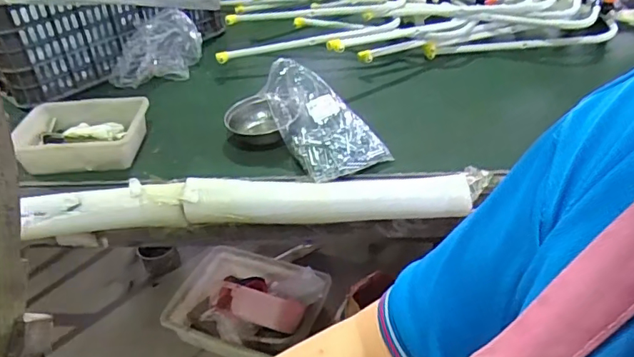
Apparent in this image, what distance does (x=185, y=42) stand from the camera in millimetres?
1429

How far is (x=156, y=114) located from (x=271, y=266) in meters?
0.91

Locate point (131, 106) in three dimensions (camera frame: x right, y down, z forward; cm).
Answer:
(-40.8, -15.7, 114.4)

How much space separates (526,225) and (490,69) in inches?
43.18

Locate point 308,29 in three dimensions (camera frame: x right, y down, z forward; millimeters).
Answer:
(-26, -439, 1537)

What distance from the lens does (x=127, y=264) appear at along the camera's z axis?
2.03m

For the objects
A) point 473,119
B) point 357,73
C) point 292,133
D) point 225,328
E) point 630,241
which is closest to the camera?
point 630,241

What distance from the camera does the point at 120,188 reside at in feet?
3.07

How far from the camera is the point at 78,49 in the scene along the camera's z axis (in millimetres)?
1264

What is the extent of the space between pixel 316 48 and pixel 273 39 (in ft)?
0.82

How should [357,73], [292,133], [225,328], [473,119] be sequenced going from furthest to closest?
[225,328]
[357,73]
[473,119]
[292,133]

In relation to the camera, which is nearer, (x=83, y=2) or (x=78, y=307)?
(x=83, y=2)

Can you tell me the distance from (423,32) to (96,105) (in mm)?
790

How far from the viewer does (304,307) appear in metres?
1.67

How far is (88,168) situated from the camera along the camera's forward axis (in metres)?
1.01

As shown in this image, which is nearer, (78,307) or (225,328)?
(225,328)

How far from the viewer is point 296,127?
1049mm

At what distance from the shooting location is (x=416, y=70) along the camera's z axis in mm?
1304

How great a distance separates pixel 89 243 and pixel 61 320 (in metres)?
1.12

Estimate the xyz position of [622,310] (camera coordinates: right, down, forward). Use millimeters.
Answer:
(115, 50, 191)

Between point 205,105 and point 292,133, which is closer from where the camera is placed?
point 292,133

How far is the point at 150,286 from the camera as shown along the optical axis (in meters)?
2.05

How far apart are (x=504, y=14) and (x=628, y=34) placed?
0.31m
